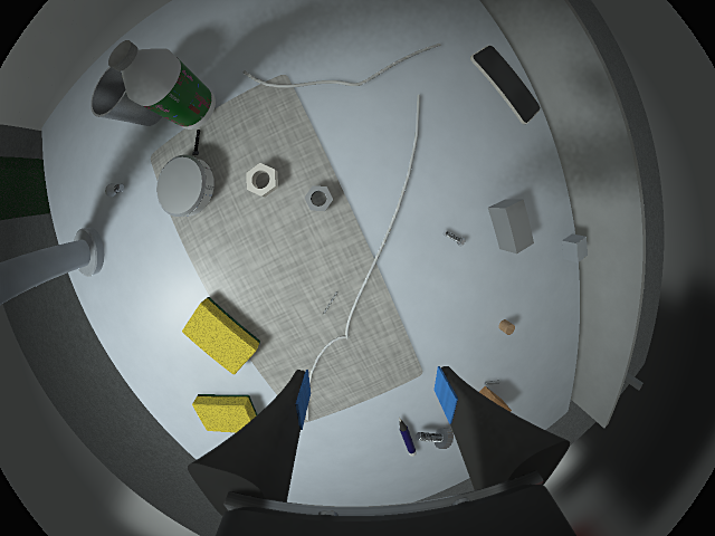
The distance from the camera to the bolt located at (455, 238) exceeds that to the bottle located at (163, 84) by 199 mm.
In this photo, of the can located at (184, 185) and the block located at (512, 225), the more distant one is the block.
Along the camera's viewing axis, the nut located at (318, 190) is 311 mm out.
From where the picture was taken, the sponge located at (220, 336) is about 326 mm away.
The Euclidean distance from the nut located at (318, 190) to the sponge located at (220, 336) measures 250 mm.
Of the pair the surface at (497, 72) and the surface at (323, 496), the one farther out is the surface at (323, 496).
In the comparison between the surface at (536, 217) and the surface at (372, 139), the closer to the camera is the surface at (372, 139).
